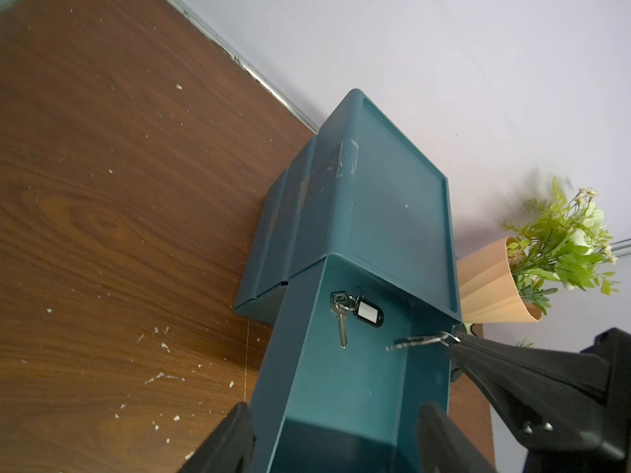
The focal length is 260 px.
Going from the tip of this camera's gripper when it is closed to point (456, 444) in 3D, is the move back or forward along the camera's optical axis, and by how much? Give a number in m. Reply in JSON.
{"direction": "back", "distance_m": 0.027}

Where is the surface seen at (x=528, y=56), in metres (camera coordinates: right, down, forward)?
(0.342, -0.269, 0.424)

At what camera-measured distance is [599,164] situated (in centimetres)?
49.9

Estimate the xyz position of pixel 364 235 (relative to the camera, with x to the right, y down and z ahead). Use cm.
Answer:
(4.4, 0.0, 23.3)

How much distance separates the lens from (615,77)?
40.7 cm

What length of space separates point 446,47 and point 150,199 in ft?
1.652

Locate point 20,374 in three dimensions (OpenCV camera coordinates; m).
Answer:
(-0.259, 0.114, 0.244)

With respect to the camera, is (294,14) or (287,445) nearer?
(287,445)

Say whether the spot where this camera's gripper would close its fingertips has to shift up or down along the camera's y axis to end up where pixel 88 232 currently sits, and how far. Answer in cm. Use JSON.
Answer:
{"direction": "up", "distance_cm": 6.0}

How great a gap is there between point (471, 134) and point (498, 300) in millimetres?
342

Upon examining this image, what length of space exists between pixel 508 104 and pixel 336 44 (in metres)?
0.328

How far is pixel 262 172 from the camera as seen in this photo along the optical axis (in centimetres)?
48.2

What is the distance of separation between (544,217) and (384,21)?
0.494 m

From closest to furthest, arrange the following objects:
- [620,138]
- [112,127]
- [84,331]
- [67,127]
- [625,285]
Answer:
[84,331] → [67,127] → [112,127] → [620,138] → [625,285]

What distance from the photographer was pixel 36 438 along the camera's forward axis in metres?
0.234

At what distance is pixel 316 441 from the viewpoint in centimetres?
22.4

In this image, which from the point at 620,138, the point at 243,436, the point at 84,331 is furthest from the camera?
the point at 620,138

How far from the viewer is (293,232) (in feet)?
0.912

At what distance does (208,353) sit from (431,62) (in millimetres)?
554

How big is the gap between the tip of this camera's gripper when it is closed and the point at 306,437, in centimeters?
16.8

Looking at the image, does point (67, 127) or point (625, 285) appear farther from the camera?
point (625, 285)

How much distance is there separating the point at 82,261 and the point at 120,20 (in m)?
0.343

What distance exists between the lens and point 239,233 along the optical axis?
0.415 metres

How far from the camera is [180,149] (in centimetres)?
41.0

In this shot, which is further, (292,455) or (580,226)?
(580,226)

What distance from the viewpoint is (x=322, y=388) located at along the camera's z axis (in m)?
0.241

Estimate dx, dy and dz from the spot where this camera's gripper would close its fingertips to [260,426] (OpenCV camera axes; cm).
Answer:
(-4.2, 5.9, 7.7)
